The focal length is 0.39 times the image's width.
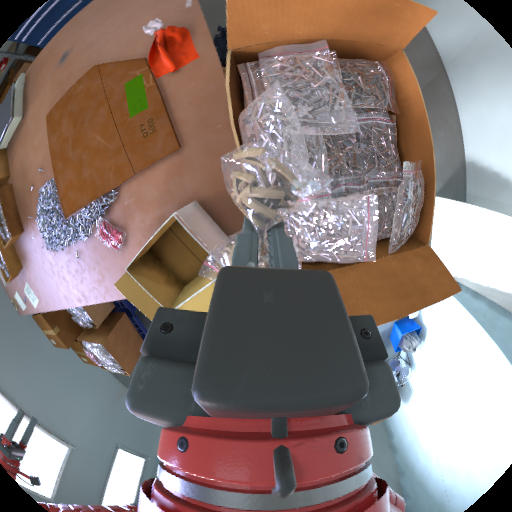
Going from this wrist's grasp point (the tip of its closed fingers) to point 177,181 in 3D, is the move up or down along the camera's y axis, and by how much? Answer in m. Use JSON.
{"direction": "up", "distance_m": 0.143}

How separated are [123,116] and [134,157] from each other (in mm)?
122

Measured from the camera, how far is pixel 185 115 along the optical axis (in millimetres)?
344

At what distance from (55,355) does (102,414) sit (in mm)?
1263

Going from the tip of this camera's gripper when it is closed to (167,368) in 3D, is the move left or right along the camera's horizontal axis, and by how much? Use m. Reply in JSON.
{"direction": "left", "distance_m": 0.031}

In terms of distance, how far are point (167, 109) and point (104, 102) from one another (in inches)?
8.40

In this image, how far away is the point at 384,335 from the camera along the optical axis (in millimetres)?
1667

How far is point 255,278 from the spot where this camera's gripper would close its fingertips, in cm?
12.4

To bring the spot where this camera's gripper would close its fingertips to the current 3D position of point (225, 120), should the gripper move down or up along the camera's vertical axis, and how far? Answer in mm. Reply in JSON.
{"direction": "up", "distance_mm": 260}

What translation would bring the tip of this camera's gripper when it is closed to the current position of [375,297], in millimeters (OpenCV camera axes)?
(178, 92, 98)

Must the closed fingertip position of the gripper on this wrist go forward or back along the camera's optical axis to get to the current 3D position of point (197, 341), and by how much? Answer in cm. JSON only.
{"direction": "back", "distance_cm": 11.1}

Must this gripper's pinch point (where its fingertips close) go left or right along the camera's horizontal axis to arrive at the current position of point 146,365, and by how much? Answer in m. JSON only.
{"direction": "left", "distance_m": 0.037}

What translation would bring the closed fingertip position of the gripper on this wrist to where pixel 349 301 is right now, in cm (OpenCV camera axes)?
(13.6, 9.7, 10.7)

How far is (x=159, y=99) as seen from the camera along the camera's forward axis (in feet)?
1.038

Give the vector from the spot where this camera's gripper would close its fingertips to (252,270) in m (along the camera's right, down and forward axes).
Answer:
(-0.007, 0.032, -0.116)

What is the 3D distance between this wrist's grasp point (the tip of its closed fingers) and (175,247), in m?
0.381

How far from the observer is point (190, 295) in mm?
422

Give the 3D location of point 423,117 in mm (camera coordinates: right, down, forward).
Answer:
(281, -232, 189)

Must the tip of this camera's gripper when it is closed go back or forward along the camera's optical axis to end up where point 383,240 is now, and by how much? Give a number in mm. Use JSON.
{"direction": "forward", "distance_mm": 178}

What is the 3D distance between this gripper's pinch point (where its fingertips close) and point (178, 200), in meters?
0.341
